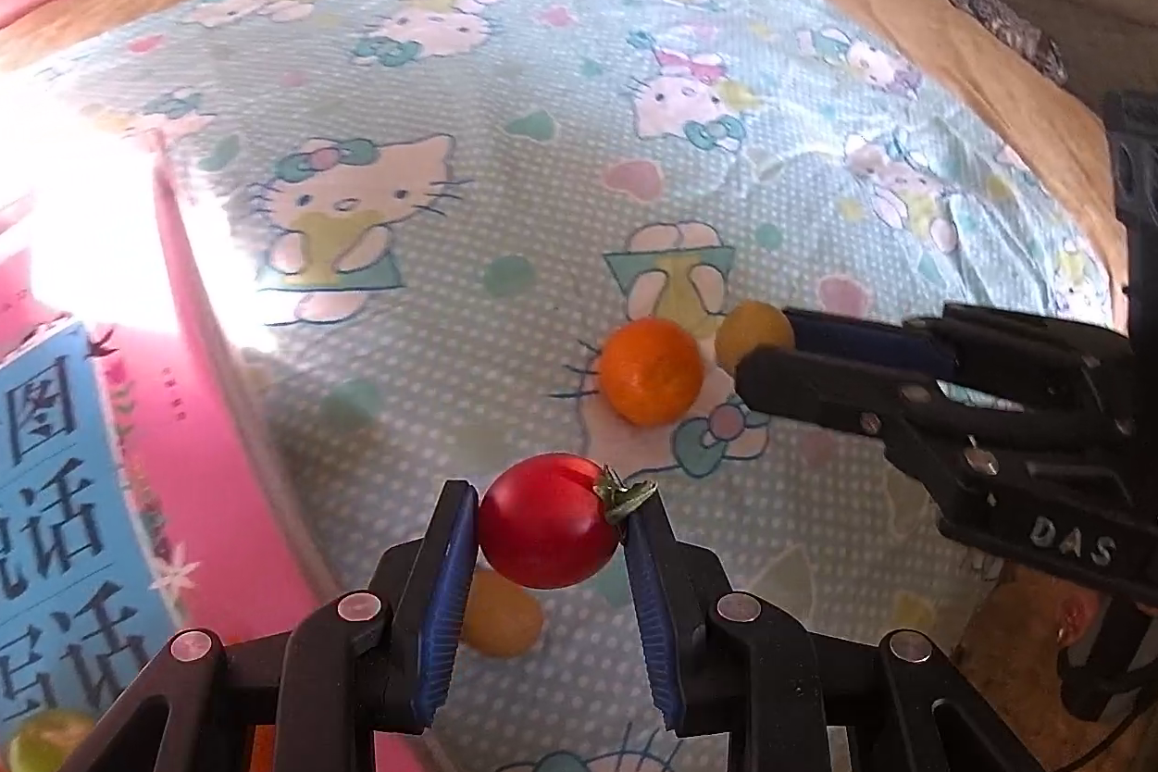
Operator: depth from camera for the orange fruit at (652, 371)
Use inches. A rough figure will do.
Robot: 7 inches
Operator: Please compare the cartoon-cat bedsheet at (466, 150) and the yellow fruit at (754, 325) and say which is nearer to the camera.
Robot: the yellow fruit
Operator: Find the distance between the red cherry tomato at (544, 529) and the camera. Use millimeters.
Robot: 108 millimeters
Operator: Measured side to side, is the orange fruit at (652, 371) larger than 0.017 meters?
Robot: yes
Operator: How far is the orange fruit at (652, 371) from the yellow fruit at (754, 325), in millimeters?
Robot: 46 millimeters
